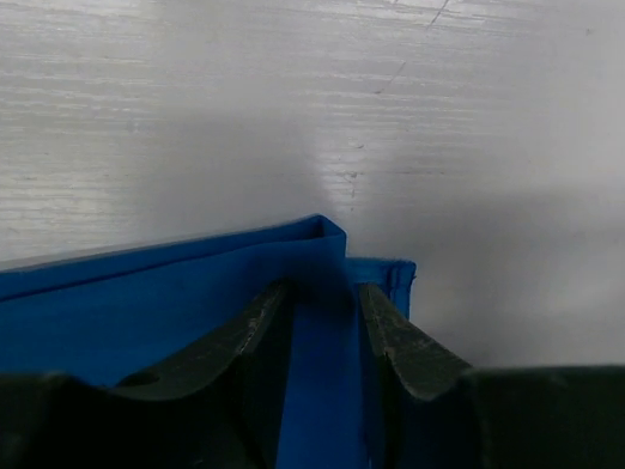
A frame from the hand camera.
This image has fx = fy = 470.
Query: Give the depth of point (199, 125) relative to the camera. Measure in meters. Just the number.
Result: 0.131
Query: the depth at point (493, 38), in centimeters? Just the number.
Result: 13.4
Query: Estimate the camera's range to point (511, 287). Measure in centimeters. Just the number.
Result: 17.9
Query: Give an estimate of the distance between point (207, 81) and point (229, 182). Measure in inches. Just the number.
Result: 1.1
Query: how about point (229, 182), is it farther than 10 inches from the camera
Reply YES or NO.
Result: NO
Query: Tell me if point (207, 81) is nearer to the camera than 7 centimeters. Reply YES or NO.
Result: NO
